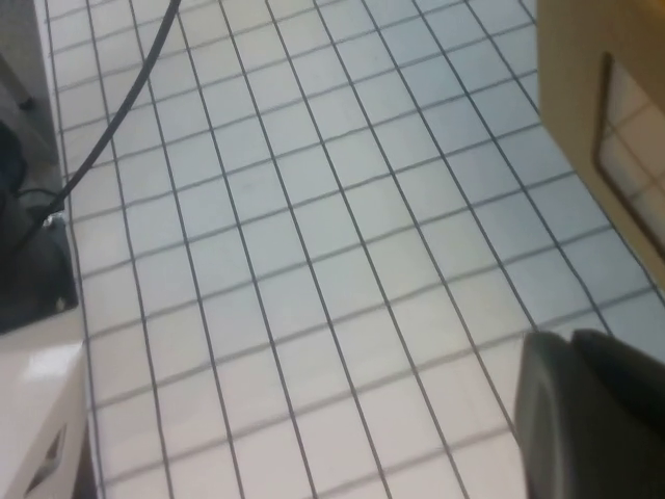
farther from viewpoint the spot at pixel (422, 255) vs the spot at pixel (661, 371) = spot at pixel (422, 255)
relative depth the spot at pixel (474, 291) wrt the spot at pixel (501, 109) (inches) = -3.0
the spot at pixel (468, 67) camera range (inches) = 20.5
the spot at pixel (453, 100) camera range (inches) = 19.9
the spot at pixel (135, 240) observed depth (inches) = 18.4
